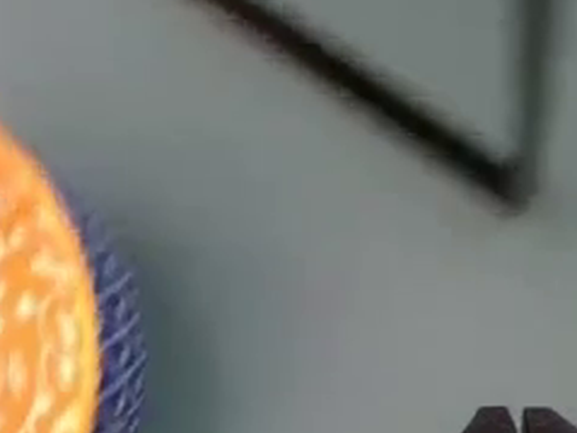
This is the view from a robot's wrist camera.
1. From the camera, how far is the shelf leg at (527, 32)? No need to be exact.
About 21 centimeters.
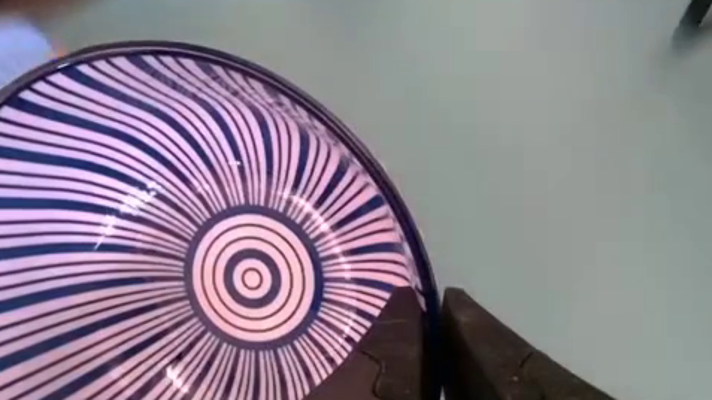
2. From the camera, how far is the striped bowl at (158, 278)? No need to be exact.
About 14 centimeters.
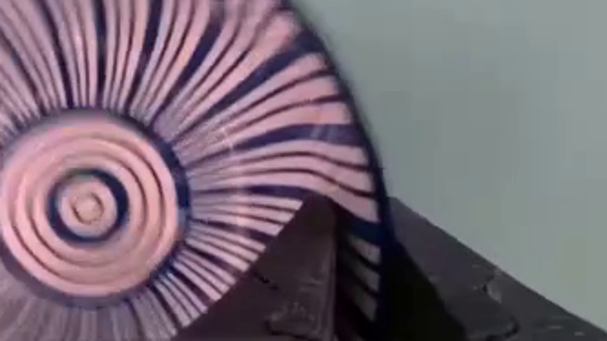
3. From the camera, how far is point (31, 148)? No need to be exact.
About 13 centimeters.
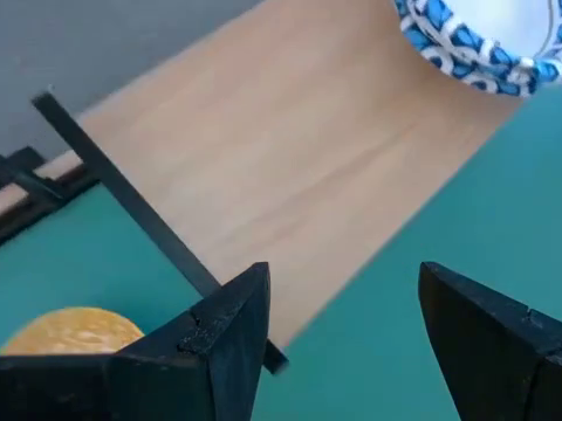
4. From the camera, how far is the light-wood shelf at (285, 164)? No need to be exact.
About 27 centimeters.
